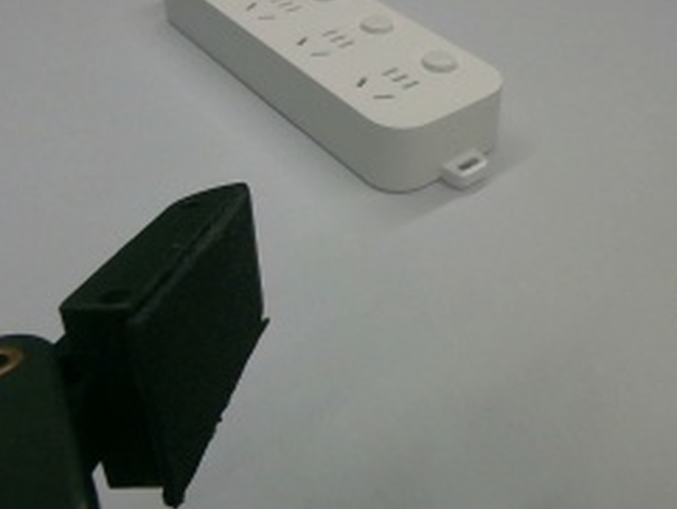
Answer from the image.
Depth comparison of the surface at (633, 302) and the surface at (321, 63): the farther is the surface at (321, 63).
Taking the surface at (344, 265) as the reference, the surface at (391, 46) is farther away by 5 centimeters.
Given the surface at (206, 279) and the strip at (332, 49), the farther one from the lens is the strip at (332, 49).
